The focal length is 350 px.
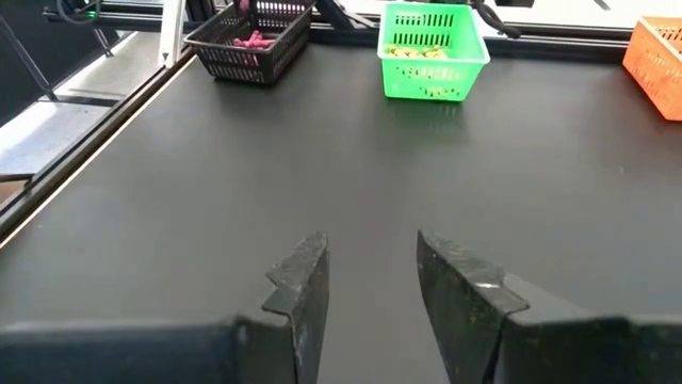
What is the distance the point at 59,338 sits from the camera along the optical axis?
3.4cm

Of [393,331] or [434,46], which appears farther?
[434,46]

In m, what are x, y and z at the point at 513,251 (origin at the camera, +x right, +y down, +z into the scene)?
(0.128, 0.045, 0.255)

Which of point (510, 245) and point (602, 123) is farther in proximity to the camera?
point (602, 123)

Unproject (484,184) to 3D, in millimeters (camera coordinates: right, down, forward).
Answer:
(127, -5, 304)

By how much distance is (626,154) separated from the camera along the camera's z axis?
1.075ft

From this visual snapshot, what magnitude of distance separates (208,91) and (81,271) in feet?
0.82

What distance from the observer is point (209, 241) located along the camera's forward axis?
0.875 ft

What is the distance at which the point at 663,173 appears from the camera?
12.14 inches

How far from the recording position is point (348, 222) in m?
0.28

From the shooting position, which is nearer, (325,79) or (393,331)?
(393,331)

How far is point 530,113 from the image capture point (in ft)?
1.24

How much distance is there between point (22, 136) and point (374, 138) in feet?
6.66

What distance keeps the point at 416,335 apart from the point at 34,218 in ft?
1.05

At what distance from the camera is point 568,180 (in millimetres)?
305

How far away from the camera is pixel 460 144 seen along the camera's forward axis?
34.2 cm

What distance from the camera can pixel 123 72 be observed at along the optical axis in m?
2.05

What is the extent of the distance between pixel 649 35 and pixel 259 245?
47.8 centimetres

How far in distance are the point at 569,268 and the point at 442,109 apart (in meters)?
0.21

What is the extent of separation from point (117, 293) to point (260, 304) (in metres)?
0.23

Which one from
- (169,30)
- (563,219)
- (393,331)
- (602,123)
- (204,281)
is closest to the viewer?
(393,331)

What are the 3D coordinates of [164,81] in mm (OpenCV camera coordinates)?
(-230, -142, 450)

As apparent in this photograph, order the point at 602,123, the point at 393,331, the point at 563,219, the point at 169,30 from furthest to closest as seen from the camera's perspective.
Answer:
the point at 169,30 > the point at 602,123 > the point at 563,219 > the point at 393,331
